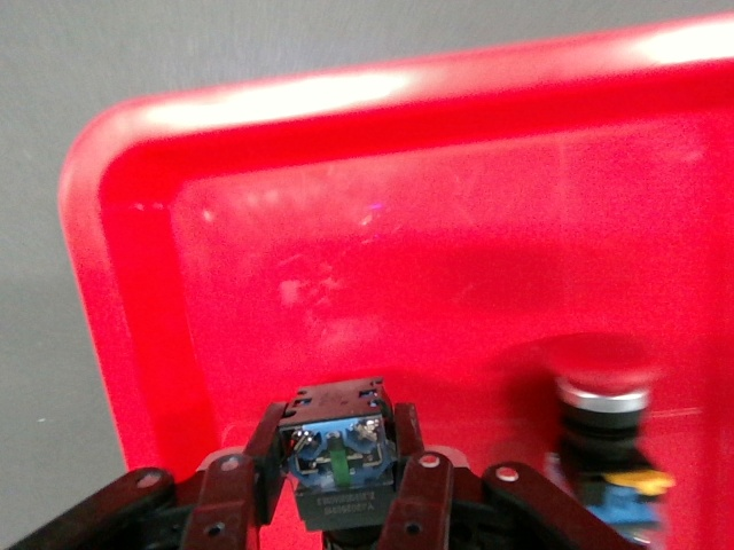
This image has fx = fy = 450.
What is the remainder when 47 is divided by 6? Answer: Five
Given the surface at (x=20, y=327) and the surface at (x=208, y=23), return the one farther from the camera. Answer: the surface at (x=20, y=327)
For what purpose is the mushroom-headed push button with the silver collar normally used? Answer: Stopping a machine in an emergency
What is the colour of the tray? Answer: The tray is red.
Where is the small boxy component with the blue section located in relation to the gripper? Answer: Between the gripper's fingers
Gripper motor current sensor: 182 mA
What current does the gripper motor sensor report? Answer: The gripper motor sensor reports a current of 182 mA.
